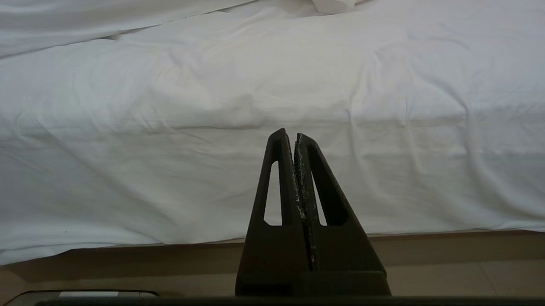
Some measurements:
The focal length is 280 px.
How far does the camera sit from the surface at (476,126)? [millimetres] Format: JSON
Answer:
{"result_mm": 349}
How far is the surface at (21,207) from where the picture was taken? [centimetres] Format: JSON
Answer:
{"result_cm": 43.5}
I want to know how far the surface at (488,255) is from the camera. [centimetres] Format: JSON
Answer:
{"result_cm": 72.9}
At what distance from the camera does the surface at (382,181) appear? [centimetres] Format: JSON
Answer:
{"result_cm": 38.6}
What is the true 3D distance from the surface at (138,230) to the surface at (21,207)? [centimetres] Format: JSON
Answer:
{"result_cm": 18.5}
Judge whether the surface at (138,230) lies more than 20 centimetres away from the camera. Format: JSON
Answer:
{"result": true}
